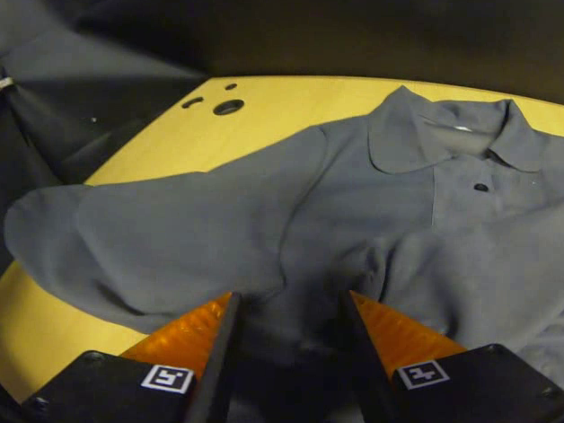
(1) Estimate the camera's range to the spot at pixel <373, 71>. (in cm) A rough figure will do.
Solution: About 39 cm.
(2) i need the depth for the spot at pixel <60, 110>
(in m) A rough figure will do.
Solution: Estimated at 0.45 m.
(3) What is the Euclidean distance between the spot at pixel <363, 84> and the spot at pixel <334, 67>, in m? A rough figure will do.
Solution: It's about 0.06 m.
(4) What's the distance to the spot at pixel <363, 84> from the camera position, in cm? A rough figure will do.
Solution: It's about 40 cm away.
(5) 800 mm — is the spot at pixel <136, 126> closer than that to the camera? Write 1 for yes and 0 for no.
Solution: 1
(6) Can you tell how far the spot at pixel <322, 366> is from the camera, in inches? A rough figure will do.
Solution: Depth: 6 in.
